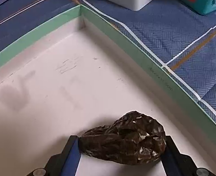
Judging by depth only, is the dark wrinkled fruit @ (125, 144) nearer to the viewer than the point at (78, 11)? Yes
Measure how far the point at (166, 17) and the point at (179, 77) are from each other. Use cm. 9.1
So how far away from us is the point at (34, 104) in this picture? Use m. 0.149
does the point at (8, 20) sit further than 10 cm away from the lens Yes
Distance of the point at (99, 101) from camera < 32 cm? Yes
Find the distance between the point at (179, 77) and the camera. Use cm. 15.4
